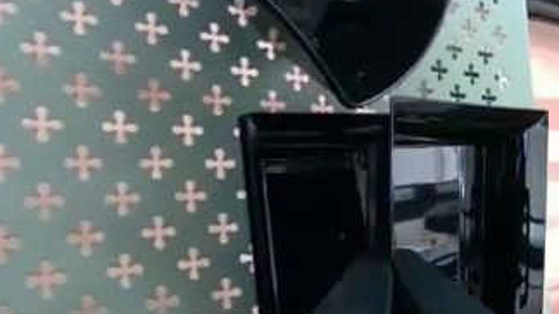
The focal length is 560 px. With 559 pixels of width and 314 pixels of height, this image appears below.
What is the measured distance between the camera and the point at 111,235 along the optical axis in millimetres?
126

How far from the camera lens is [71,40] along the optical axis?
0.127m

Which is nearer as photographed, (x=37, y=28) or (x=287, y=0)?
(x=37, y=28)

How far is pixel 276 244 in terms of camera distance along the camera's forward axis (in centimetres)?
12.3

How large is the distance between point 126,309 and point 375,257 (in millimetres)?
59

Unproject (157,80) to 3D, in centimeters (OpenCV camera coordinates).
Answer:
(-2.8, -1.8, 13.6)

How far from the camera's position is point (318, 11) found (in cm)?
15.5

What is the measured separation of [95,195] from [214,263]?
1.24 inches

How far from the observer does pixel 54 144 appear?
12.3 cm

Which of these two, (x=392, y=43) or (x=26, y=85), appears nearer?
(x=26, y=85)

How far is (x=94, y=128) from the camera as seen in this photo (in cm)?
12.7

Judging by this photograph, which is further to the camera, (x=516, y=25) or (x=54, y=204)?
(x=516, y=25)

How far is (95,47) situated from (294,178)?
2.07 inches

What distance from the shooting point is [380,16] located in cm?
15.0

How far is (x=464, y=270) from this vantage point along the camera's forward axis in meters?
0.131

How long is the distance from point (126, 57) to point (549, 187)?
415 mm

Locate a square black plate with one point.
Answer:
(385, 219)

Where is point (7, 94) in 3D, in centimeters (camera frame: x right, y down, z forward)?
(-5.4, -1.2, 12.0)
